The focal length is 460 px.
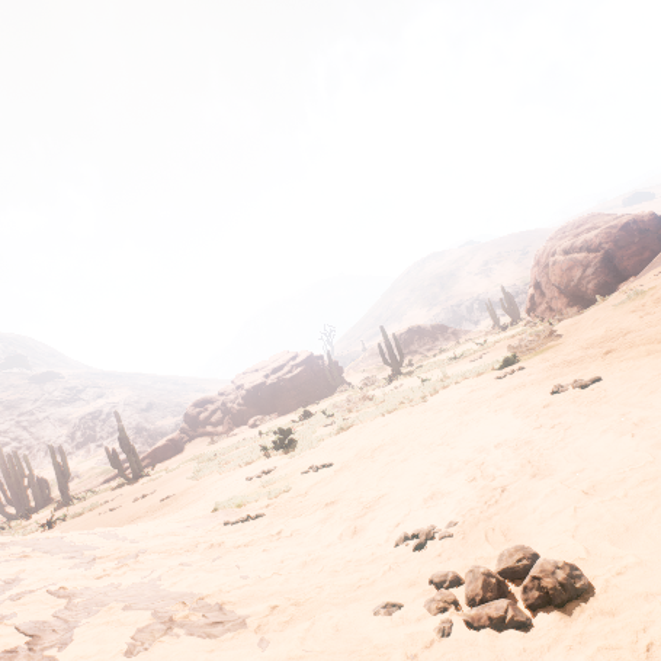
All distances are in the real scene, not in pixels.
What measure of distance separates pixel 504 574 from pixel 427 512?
5.08ft

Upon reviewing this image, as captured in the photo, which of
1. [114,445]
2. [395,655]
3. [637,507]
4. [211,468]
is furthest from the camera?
[114,445]

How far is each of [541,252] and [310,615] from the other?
1133 inches

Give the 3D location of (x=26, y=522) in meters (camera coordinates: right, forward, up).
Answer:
(-15.77, 23.52, -10.03)

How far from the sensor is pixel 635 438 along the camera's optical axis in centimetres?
388

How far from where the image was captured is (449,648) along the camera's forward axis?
172cm

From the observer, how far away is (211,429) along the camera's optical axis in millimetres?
35444

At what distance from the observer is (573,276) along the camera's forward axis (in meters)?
22.8

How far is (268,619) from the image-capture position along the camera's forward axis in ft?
7.00

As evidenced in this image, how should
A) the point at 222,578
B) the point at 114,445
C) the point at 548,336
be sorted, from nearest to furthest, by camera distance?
the point at 222,578 → the point at 548,336 → the point at 114,445

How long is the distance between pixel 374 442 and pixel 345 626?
6509 mm

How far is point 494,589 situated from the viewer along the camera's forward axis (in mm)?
2085

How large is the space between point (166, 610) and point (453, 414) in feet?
21.3

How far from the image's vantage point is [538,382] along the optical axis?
793 centimetres

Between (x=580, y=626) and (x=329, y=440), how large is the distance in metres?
9.40

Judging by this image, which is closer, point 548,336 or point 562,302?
point 548,336

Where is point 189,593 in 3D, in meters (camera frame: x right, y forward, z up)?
(-0.83, 2.68, -1.56)

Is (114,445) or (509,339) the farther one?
(114,445)

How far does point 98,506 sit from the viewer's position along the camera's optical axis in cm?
1641

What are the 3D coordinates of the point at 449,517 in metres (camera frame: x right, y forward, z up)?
(0.92, 3.56, -1.46)

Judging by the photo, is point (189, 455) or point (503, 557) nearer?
point (503, 557)

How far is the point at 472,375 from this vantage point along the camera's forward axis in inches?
493

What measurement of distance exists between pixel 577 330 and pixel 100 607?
12494 mm
